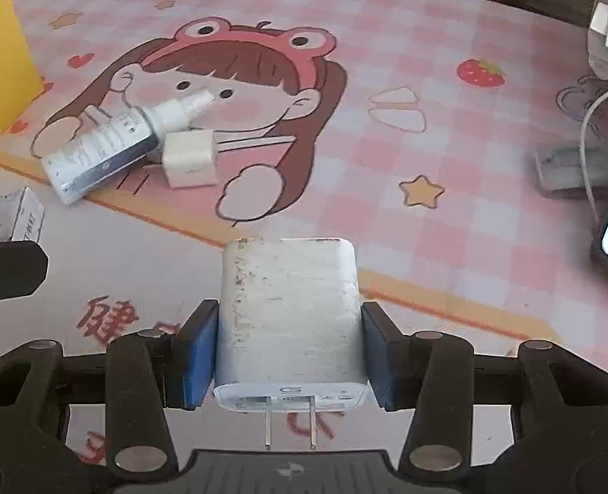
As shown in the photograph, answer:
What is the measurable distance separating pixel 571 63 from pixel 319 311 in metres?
0.36

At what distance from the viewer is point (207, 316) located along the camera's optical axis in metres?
0.13

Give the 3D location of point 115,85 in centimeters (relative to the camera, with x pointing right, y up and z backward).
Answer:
(-14.7, 12.3, -35.6)

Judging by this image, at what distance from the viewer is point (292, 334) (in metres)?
0.13

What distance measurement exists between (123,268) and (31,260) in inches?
4.32

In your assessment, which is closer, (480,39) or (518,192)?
(518,192)

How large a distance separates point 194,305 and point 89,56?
0.911 feet

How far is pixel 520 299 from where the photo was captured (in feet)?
0.77

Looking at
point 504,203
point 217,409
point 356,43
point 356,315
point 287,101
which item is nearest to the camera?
point 356,315

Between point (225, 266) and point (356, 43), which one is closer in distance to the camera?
point (225, 266)

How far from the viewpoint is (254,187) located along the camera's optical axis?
28.7cm

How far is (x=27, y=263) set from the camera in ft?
0.47

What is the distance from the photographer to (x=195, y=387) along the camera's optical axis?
102 mm

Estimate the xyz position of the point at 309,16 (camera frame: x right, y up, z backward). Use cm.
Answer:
(0.6, 20.0, -40.5)

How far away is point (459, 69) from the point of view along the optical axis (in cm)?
35.2

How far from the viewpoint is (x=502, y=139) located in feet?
1.00

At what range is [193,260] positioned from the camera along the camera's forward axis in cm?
25.8

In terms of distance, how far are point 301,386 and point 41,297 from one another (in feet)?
0.62

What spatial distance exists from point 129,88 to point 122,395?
0.33 m

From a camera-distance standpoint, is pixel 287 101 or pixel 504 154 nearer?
pixel 504 154

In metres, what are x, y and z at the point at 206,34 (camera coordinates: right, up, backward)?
(-0.083, 0.180, -0.394)

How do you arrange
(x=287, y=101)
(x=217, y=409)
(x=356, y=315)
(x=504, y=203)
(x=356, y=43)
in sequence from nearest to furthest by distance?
(x=356, y=315), (x=217, y=409), (x=504, y=203), (x=287, y=101), (x=356, y=43)

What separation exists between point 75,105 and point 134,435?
1.133 ft
